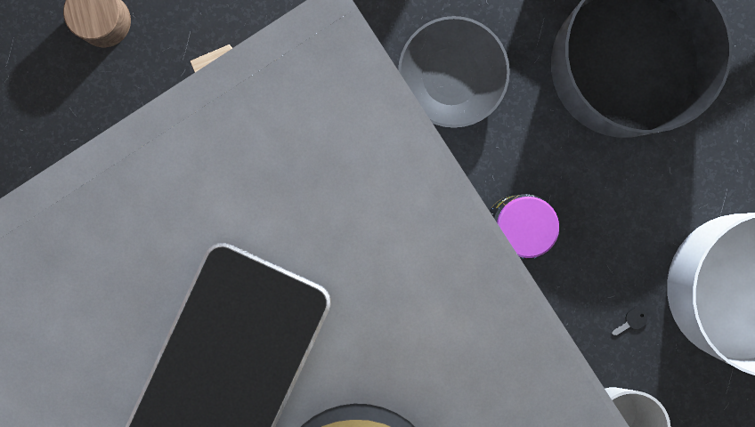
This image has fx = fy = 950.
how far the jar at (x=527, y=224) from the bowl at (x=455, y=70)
The distance is about 20.5 cm.
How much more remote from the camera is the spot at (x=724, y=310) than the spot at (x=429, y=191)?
I'd say 55.6 cm.
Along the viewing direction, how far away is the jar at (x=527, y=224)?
Close to 96.9 cm.
